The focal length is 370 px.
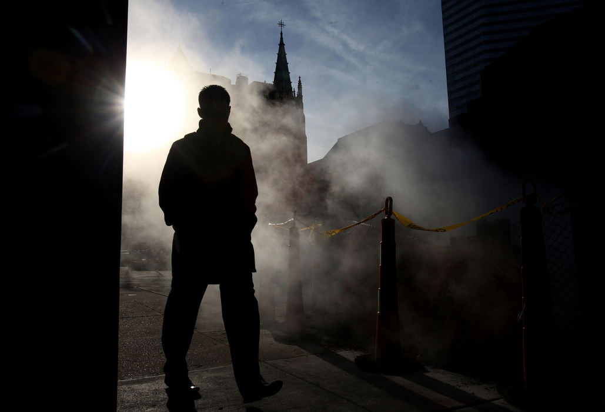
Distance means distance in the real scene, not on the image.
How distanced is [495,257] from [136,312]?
4018 millimetres

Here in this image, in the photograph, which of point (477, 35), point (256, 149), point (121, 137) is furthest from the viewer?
point (477, 35)

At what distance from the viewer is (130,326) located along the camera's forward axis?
147 inches

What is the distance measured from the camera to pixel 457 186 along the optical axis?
366 inches

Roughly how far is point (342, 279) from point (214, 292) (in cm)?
286

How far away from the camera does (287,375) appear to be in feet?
7.67

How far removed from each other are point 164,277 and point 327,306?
6066 mm

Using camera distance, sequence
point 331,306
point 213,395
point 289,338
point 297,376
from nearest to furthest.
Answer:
point 213,395 → point 297,376 → point 289,338 → point 331,306

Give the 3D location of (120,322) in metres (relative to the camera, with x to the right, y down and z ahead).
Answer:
(-1.93, 1.24, 3.92)

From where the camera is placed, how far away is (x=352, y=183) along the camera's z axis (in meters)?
9.02

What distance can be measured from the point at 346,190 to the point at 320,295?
402 cm

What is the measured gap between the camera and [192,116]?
33.5ft

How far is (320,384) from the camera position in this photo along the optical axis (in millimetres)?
2189

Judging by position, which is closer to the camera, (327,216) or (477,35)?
(327,216)

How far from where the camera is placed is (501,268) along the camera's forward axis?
3.34 meters

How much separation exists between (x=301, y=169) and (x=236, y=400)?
1043 cm

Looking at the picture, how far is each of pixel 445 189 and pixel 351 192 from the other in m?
2.59

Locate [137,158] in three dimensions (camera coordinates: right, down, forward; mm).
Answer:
(-4792, -1390, 10719)

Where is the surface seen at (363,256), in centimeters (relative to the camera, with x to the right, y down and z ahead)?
(76, 63, 466)

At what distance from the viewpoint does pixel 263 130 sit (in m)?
8.38

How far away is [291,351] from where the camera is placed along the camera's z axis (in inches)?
117

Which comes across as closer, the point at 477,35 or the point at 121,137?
the point at 121,137
